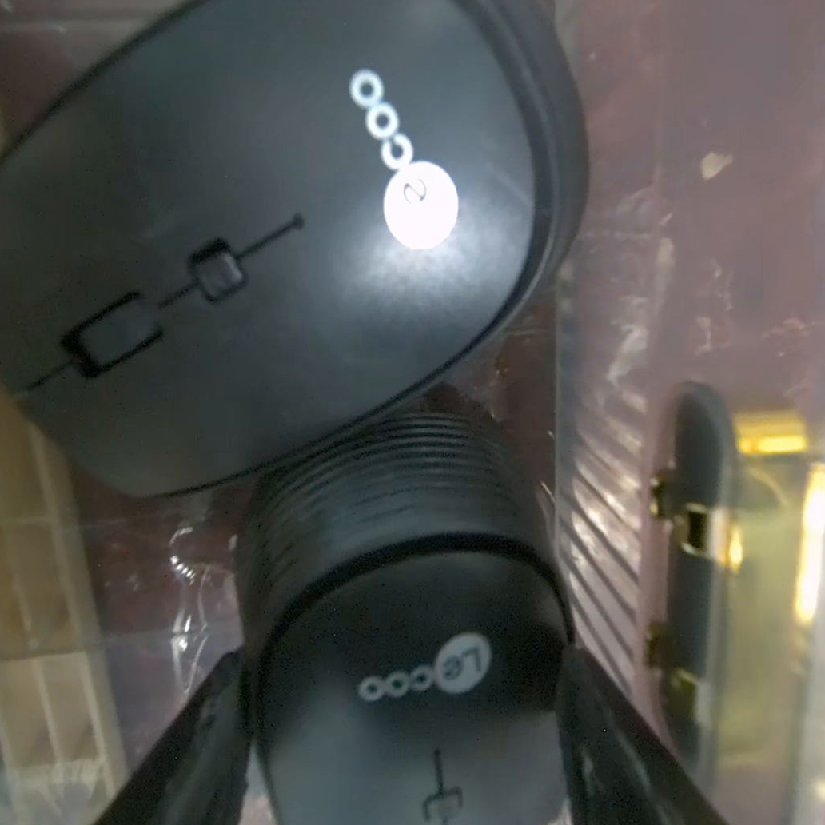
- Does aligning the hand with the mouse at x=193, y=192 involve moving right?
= No
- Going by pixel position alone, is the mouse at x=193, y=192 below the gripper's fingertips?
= No
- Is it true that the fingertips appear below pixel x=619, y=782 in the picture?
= No
